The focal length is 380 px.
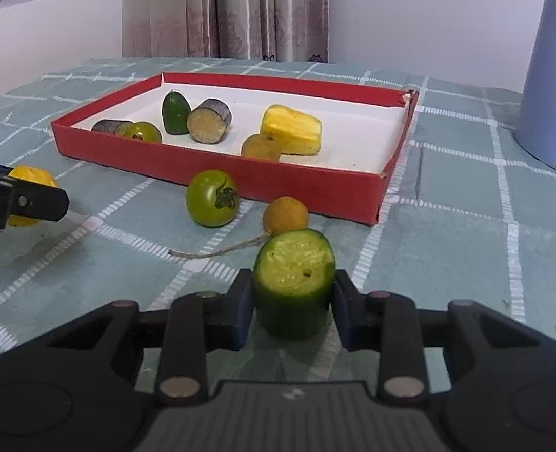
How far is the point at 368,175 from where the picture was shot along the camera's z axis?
8.39 inches

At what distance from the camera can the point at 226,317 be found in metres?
0.093

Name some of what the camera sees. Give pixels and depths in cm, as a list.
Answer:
- thin dry stem [222, 251]: 22.1 cm
- green cucumber chunk [294, 288]: 12.7 cm
- loose longan [285, 215]: 21.5 cm
- tray [304, 188]: 23.3 cm

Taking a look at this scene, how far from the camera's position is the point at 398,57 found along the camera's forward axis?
3.705 ft

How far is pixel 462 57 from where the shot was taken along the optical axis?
39.11 inches

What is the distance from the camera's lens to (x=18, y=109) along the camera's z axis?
0.489 m

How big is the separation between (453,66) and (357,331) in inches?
46.82

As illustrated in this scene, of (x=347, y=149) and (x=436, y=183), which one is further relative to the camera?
(x=347, y=149)

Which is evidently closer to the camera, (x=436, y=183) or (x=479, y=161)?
(x=436, y=183)

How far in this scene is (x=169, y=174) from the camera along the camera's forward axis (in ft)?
0.911

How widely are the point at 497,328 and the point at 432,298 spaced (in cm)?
11.5

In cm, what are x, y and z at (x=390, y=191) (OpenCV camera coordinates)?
(8.1, -2.5, 26.9)

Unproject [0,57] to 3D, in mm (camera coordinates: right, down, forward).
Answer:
(-766, -431, 761)

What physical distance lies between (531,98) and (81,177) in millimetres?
438

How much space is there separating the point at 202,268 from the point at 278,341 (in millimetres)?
67

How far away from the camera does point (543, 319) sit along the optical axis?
163 mm

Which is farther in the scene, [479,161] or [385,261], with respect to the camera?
[479,161]

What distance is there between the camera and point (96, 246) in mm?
227
